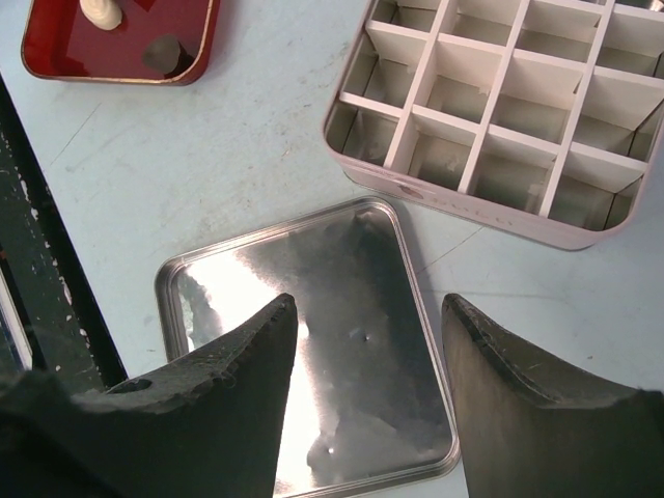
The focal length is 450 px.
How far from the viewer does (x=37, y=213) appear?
39.0 centimetres

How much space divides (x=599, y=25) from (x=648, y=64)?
2.55 inches

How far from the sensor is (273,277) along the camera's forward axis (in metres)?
0.33

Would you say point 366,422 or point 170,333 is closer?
point 366,422

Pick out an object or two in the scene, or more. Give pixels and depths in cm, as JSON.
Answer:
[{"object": "metal lid", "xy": [320, 332], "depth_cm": 31.1}]

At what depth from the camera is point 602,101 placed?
0.847 feet

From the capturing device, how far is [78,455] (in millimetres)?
46

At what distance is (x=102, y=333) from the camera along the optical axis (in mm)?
360

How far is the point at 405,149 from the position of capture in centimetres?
28.0

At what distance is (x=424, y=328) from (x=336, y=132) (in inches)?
5.53

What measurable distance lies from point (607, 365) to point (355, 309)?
0.16 m

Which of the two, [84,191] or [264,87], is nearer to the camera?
[264,87]

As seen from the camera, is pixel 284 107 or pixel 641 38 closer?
pixel 641 38

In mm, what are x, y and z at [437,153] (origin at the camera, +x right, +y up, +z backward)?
(73, 66, -302)

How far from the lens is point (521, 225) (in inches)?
10.08

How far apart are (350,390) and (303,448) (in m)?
0.05

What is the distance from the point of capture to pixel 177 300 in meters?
0.34

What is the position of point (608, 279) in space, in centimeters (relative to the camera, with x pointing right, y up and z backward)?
(17.4, -1.9, -26.6)
